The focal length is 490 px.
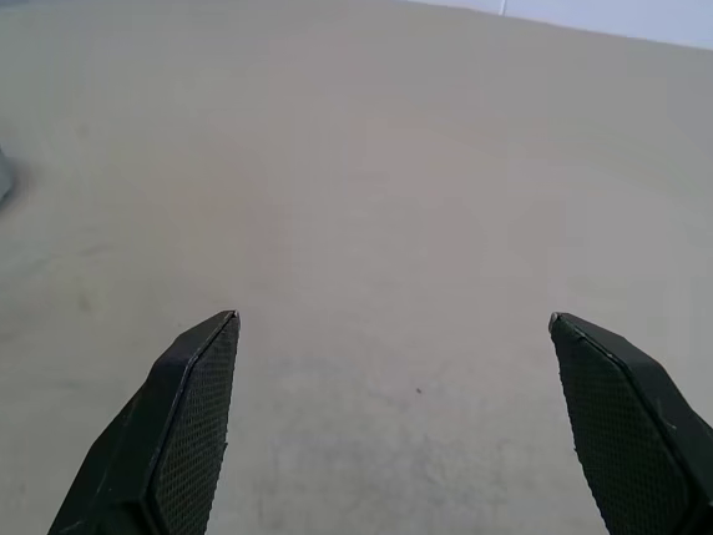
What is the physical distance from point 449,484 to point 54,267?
0.716ft

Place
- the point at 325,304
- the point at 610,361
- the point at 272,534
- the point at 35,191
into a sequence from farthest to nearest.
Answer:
the point at 35,191
the point at 325,304
the point at 272,534
the point at 610,361

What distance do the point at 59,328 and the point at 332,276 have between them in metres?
0.13

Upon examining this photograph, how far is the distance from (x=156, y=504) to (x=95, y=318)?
0.619ft

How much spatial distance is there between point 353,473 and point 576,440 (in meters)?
0.10

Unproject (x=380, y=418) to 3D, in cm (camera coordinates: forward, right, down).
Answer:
(18.9, 0.9, 5.7)

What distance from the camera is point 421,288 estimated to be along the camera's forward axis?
0.24 meters

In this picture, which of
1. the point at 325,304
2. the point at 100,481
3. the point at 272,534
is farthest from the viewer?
the point at 325,304

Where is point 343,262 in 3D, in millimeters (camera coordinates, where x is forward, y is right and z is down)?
(249, -6, -3)

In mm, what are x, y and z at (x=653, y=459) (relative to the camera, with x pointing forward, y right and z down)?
(70, 41, 27)

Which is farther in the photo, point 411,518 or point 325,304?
point 325,304

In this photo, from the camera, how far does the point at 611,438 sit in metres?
0.08

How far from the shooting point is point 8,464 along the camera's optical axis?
0.568 ft

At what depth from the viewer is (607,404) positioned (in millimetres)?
82

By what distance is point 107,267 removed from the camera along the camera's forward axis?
251 mm

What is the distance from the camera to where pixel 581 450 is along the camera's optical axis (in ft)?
0.30

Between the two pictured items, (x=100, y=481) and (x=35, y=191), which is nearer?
(x=100, y=481)

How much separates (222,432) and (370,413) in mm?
106

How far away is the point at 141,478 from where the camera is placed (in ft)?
0.20

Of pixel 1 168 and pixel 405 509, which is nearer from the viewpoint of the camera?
pixel 405 509

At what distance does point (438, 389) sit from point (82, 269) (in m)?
0.19

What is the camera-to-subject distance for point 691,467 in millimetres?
64

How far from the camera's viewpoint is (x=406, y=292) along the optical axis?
9.23 inches
